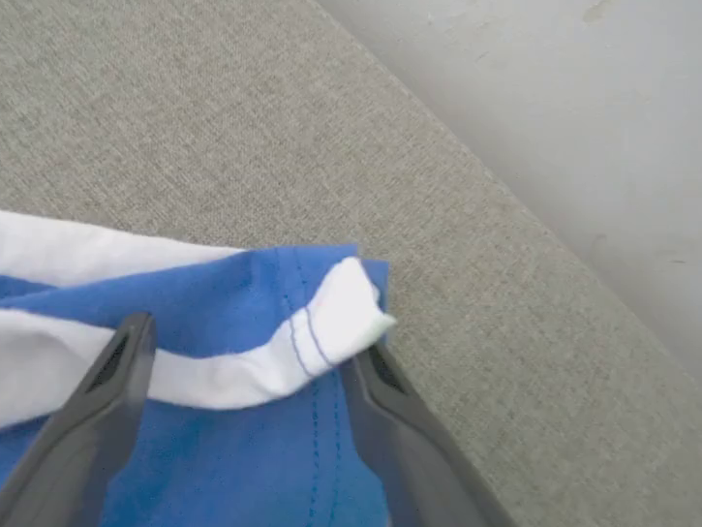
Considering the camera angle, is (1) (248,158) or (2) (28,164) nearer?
(2) (28,164)

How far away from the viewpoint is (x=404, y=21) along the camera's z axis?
0.257 meters

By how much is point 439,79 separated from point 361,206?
0.146m

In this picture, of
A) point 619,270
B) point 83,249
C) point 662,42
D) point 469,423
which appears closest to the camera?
point 83,249

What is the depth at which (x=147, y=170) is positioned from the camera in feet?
0.430

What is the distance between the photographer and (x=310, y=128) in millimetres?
158

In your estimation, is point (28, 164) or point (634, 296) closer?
point (28, 164)

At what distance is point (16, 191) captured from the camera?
0.114 meters

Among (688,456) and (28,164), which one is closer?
(28,164)

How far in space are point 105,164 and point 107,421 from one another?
0.276 ft

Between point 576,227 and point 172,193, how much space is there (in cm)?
22.8

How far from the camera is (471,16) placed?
234 mm

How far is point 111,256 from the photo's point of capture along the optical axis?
0.118 meters

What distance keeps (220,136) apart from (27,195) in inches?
2.34

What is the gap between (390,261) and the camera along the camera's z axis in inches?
5.96

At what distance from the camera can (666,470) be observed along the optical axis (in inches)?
6.15

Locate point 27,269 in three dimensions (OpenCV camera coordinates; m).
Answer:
(-0.084, 0.002, 0.110)

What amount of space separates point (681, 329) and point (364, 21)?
0.778 feet

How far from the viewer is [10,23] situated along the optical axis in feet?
0.419

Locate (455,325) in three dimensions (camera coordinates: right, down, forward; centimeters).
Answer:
(3.0, 1.8, 15.0)

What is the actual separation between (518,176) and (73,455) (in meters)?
0.268

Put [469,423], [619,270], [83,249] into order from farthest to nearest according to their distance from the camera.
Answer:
[619,270] → [469,423] → [83,249]

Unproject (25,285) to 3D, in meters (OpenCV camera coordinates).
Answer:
(-0.083, 0.006, 0.109)
